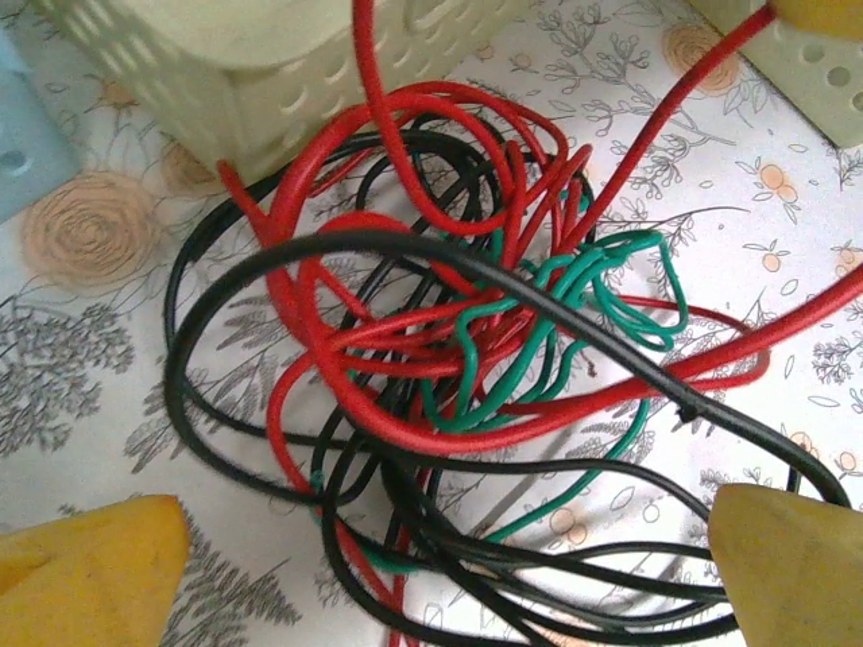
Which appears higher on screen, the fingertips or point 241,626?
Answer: The fingertips
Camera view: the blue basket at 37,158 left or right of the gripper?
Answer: Left
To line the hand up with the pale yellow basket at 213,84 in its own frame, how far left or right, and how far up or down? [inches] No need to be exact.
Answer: 2in to the left, then 3in up
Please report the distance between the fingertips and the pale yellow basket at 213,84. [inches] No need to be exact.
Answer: 4in
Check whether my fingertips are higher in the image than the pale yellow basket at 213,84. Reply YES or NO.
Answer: NO
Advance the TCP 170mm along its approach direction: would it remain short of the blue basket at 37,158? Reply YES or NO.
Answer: NO
